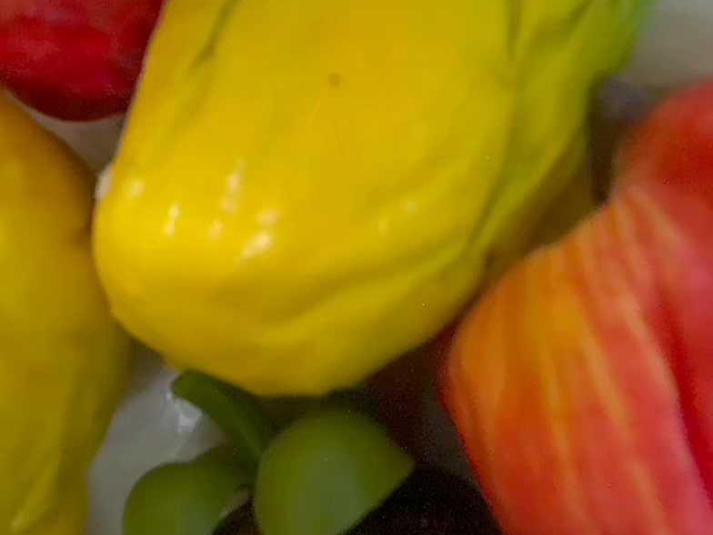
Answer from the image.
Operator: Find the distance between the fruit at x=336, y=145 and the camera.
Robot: approx. 5.2 cm
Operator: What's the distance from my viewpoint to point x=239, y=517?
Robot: approx. 8.2 cm
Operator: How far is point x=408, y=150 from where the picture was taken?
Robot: approx. 5.0 cm
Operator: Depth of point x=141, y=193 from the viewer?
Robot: approx. 5.6 cm
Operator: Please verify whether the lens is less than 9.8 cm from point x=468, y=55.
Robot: yes
